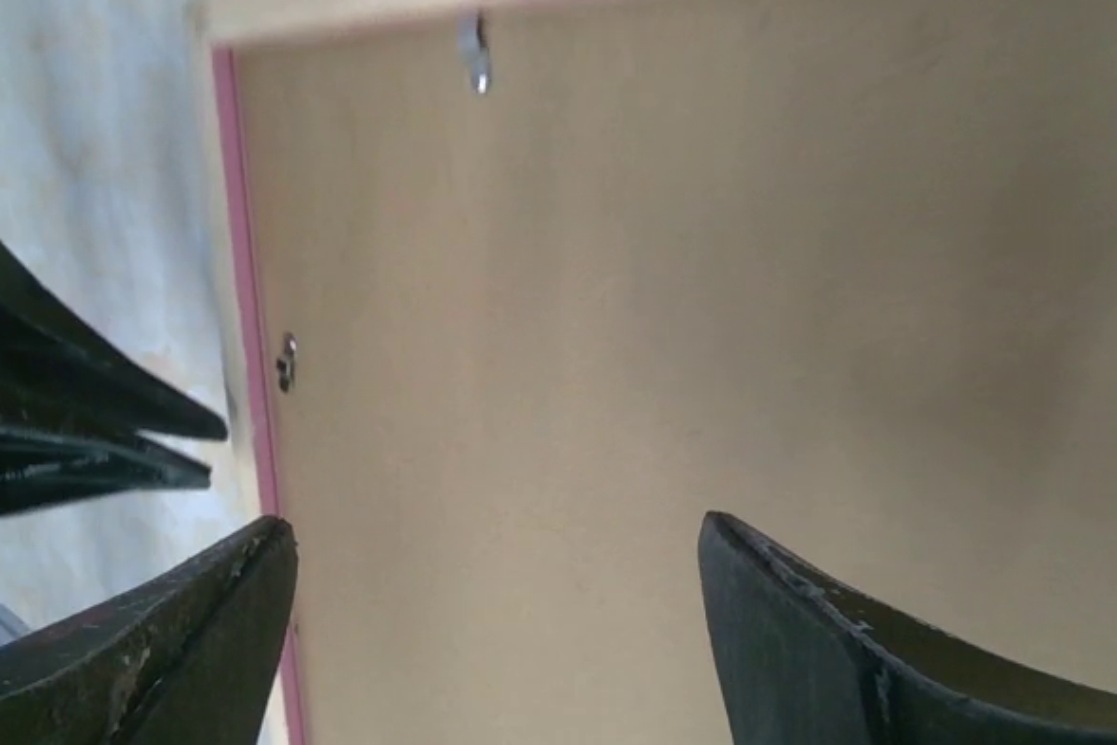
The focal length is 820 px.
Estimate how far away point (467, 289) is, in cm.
24.8
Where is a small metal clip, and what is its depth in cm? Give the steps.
Position in the image: (469, 31)
Edges: (468, 18), (482, 93)
Span in the image = sqrt((482 - 468)^2 + (93 - 18)^2) = 76 px
Physical span ≈ 2.0 cm
Distance from the camera = focal length * physical span / span in the image = 820 * 2.0 / 76 = 21.6 cm
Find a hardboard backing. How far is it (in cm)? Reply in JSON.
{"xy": [839, 264], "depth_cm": 17.9}
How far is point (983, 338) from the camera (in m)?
0.164
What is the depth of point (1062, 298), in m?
0.154
